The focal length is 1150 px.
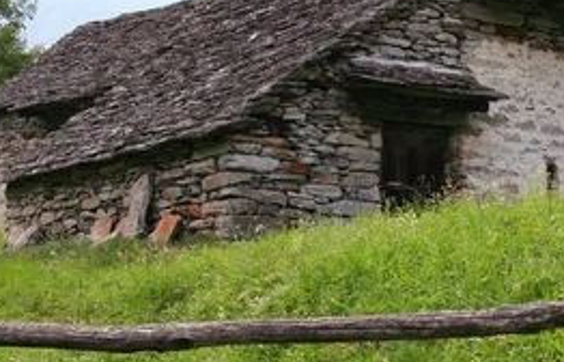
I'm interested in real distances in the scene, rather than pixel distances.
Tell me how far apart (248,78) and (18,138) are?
537 inches

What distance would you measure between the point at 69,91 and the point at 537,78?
1200 centimetres

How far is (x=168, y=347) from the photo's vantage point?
5.70 metres

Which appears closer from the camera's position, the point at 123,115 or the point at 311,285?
the point at 311,285

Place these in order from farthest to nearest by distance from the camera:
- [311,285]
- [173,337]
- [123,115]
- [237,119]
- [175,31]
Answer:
[175,31], [123,115], [237,119], [311,285], [173,337]

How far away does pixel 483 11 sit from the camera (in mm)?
14357

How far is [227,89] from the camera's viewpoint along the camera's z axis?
1422cm

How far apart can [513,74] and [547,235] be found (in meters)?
6.18

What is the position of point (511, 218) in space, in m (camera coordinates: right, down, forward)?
(1.95, 0.32, 9.70)

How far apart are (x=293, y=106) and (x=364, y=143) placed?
1.07 m

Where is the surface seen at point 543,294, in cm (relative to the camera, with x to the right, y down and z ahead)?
(171, 74, 745)

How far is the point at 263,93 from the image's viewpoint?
42.8ft

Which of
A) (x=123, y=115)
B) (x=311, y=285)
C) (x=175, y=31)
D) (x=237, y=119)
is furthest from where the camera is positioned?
(x=175, y=31)

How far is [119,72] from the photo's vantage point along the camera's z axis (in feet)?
67.6

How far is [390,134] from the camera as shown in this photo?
14.2 meters

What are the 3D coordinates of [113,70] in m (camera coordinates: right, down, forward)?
(-3.28, -2.16, 22.80)

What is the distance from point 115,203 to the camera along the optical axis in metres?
15.3

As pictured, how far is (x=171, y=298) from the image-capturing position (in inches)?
428

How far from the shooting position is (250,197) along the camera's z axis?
13.2 m

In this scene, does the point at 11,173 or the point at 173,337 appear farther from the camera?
the point at 11,173

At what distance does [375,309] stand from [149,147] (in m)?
6.22

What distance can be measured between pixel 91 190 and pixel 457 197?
5.20 m
